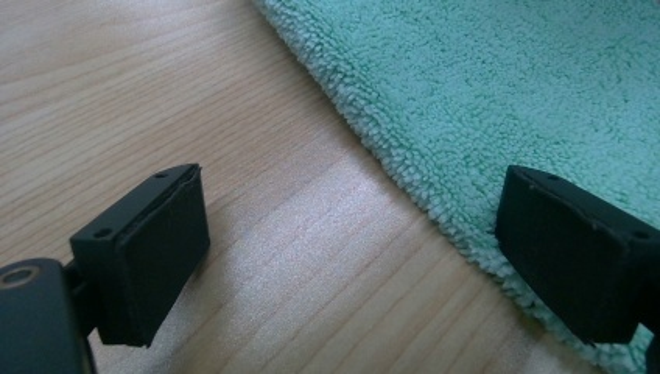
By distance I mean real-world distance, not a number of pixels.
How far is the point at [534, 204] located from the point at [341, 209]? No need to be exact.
Roughly 5 cm.
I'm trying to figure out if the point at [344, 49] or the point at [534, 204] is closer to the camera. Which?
The point at [534, 204].
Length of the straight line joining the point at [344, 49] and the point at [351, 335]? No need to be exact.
Roughly 9 cm.
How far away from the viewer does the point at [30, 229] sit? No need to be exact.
Roughly 10 cm.
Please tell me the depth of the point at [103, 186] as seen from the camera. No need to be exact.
Roughly 10 cm.
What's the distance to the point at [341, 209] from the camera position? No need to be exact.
Roughly 10 cm.
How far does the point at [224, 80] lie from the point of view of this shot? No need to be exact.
Roughly 12 cm.
